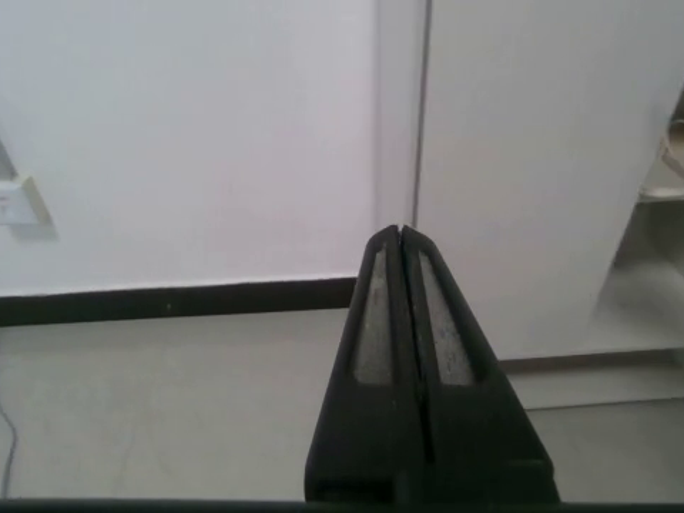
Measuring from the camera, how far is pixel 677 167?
0.56 metres

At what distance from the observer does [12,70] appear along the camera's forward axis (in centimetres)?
59.2

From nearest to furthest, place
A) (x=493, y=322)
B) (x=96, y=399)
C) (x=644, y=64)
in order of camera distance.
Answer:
(x=644, y=64) → (x=493, y=322) → (x=96, y=399)

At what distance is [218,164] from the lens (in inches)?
26.67

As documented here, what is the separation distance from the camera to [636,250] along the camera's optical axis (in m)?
0.72

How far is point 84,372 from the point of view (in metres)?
0.74

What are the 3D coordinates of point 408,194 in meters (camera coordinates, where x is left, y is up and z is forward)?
(-0.061, 0.059, 0.435)

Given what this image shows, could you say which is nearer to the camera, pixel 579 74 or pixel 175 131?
pixel 579 74

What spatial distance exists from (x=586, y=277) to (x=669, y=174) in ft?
0.57

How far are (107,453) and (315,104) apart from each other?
0.57 metres

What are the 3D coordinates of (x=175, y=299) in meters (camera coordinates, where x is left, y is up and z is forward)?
(0.286, -0.075, 0.797)

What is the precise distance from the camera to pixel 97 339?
79.0 centimetres

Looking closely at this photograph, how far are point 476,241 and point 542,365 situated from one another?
1.171 feet

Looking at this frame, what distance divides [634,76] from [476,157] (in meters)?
0.15

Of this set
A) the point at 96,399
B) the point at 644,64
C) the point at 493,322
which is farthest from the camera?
the point at 96,399

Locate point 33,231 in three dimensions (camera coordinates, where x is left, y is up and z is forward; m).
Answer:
(0.475, 0.038, 0.717)

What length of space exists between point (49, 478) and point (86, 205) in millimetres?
382

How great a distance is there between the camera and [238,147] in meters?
0.66

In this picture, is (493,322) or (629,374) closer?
(493,322)

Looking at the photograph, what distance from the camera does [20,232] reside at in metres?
0.72

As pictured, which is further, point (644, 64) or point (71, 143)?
point (71, 143)

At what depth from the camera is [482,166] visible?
0.43 m

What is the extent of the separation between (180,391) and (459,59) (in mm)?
616
